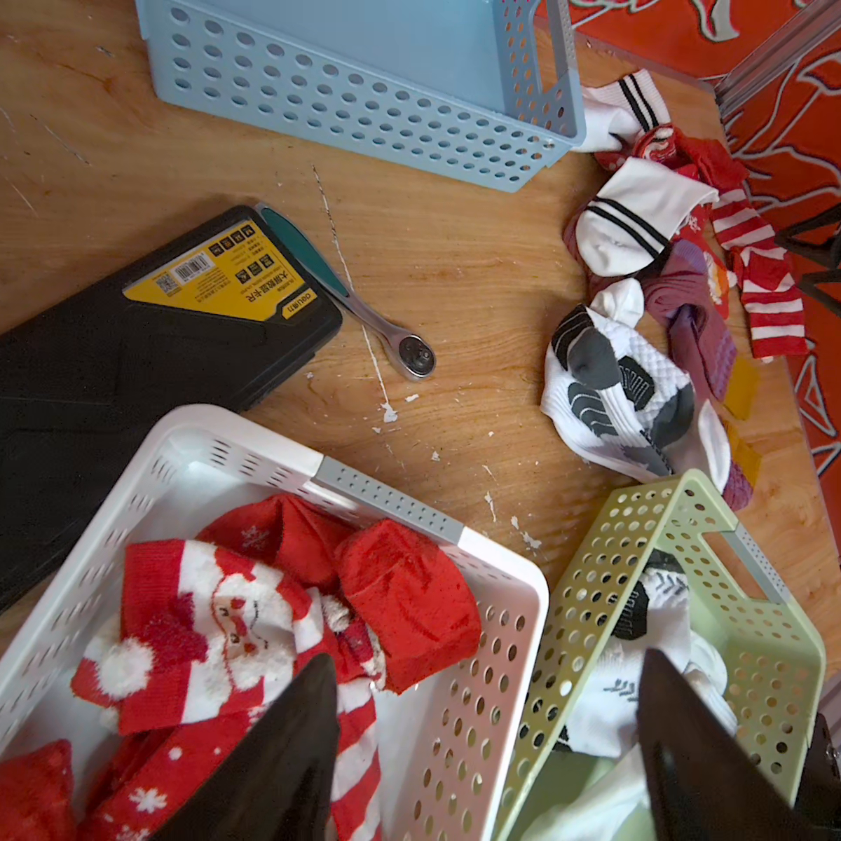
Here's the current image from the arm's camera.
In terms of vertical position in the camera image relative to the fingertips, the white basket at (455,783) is further down.
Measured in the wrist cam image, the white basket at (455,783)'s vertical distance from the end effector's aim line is 19.1 cm down.
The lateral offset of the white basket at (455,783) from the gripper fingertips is 1.5 cm left.
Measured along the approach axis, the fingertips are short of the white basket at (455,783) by 7.6 cm.
